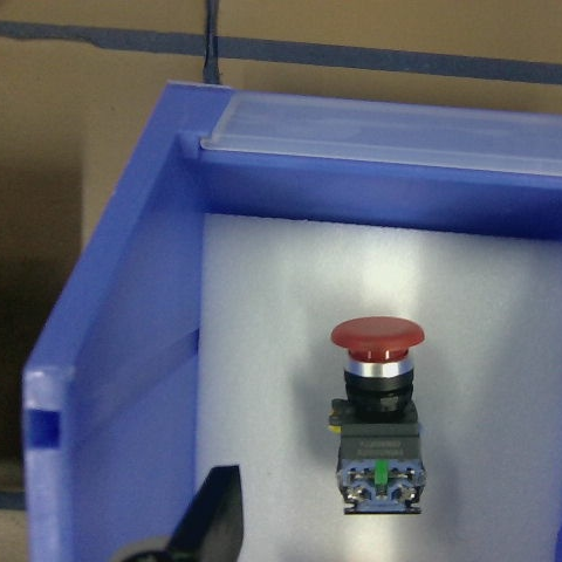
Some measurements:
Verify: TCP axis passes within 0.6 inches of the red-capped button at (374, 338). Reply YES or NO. NO
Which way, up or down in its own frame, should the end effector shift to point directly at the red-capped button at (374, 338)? up
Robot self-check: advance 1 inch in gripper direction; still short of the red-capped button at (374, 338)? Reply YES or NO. YES
